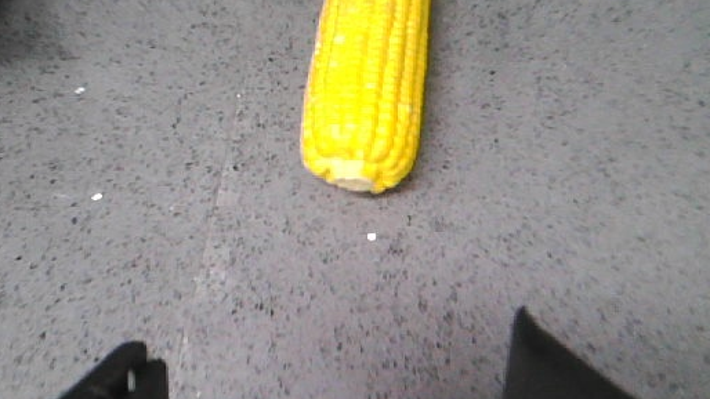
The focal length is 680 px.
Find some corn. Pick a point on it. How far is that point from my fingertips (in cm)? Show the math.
Where the fingertips would meet: at (336, 385), depth ≈ 11.7 cm
Corn: at (365, 91), depth ≈ 27.8 cm
Ahead = object depth - fingertip depth = 27.8 - 11.7 = 16.1 cm
Right of the fingertips ≈ 1.6 cm
Down from the fingertips ≈ -7.6 cm
Total distance = √(ahead² + right² + down²) = √(16.1² + 1.6² + (-7.6)²) = 17.9 cm
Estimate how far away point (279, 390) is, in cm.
27.8
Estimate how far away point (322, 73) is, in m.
0.289
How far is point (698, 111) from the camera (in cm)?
31.9
